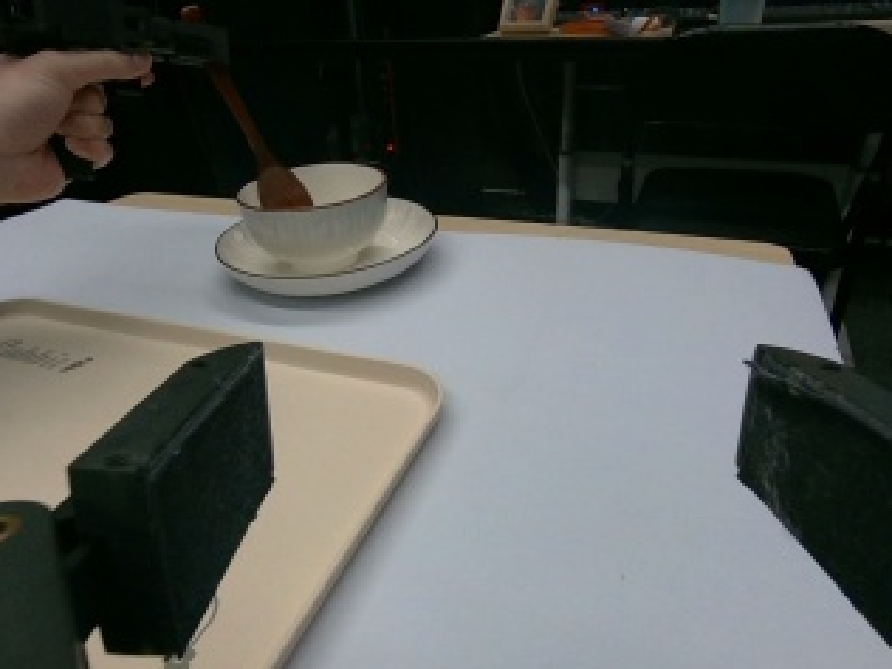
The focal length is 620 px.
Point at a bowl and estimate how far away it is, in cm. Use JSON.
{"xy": [317, 238], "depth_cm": 44.5}
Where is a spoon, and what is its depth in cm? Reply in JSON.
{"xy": [283, 193], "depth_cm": 48.3}
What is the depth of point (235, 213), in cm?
73.3
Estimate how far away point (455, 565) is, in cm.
25.4
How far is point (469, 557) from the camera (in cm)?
25.7
